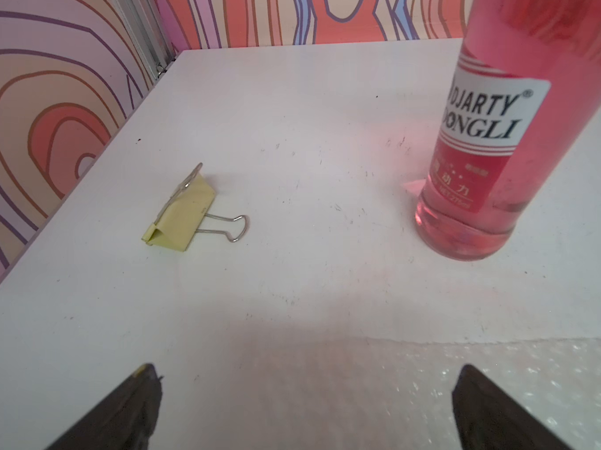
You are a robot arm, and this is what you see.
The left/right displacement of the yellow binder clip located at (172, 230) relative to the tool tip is 8.8 centimeters left.
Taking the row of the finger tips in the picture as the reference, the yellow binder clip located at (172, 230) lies above it.
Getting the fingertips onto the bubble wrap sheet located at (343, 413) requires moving 2.0 centimeters right, 5.4 centimeters down and 2.3 centimeters forward.
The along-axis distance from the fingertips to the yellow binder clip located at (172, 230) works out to 11.4 centimeters.
